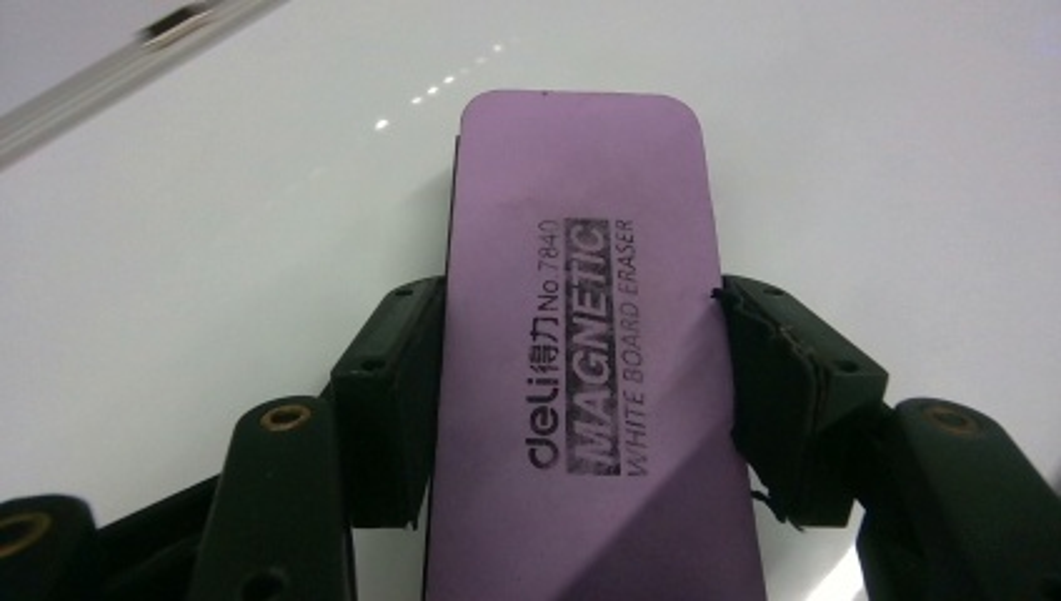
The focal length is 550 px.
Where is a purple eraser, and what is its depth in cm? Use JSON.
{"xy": [591, 502], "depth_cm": 7.7}
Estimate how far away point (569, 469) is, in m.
0.08
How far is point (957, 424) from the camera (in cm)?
6.1
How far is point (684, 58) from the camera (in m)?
0.16
